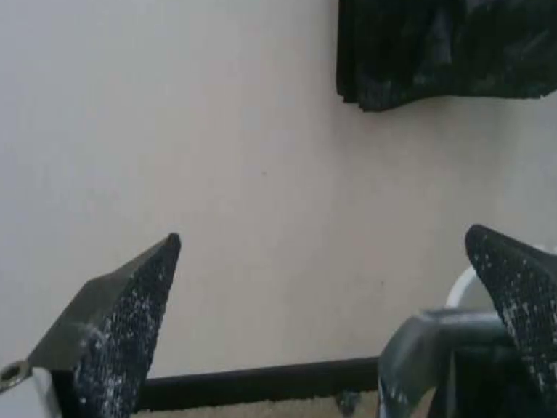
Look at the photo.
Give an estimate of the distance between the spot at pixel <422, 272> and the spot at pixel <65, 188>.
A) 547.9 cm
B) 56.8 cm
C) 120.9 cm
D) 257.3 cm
B

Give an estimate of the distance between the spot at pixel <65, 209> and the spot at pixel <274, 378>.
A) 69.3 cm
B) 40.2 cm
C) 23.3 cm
B

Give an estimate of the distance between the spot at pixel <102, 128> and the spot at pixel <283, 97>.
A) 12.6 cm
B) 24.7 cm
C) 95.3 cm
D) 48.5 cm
B

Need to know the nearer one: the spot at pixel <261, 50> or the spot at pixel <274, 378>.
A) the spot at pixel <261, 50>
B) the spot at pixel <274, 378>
A

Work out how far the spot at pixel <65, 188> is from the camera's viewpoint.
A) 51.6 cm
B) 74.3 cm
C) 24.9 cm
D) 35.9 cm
A

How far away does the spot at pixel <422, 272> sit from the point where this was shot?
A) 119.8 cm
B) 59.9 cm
B

